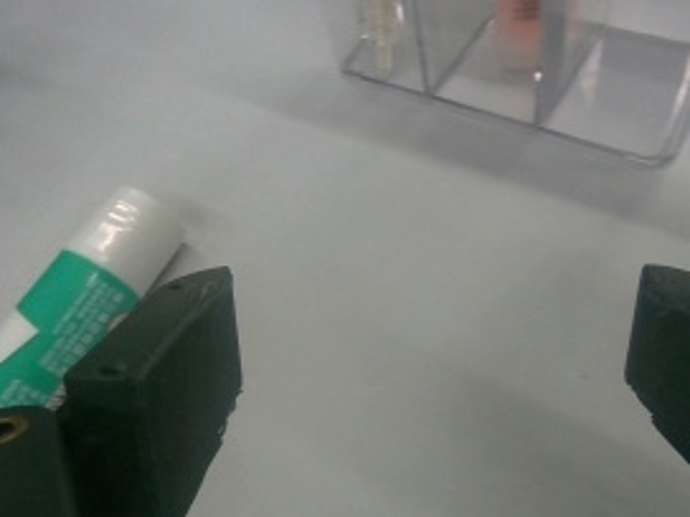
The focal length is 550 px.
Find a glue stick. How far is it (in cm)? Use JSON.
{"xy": [49, 343], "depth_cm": 14.5}
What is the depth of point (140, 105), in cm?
22.4
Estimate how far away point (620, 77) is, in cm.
18.7
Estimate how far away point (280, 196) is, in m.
0.186
